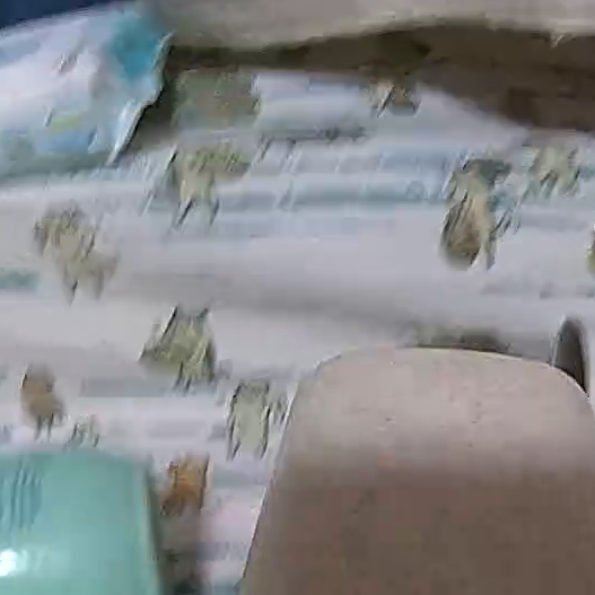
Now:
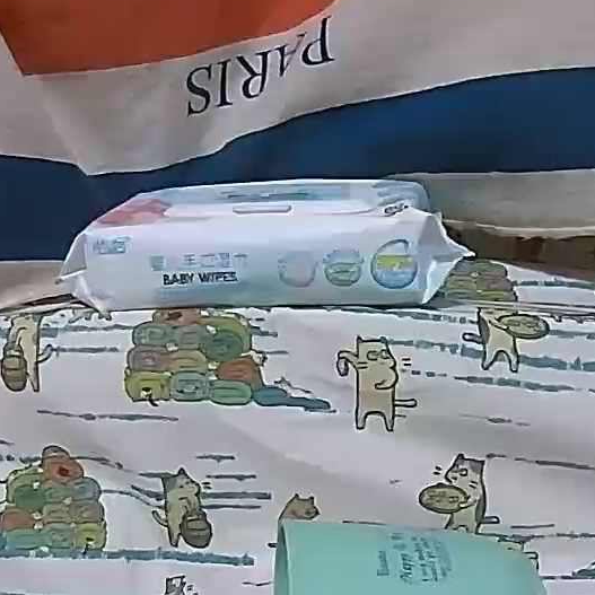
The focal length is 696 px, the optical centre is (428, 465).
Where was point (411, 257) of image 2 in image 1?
[86, 117]
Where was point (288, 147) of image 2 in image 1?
[2, 1]
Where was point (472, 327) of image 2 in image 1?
[162, 178]
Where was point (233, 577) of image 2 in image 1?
out of view
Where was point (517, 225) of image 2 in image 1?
[253, 34]
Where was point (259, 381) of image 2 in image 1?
out of view
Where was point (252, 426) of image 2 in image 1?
out of view
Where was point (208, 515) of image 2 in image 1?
out of view
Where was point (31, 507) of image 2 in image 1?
out of view
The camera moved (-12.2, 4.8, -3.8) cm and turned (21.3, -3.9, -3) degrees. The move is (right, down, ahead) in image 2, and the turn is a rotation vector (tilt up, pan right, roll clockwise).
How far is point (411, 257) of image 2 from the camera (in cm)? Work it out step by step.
Match in image 1: (86, 117)
Lens distortion: too large to triangulate
Estimated depth ≈ 34.9 cm
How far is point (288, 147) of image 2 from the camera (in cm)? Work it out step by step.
Match in image 1: (2, 1)
Lens distortion: too large to triangulate
Estimated depth ≈ 41.4 cm
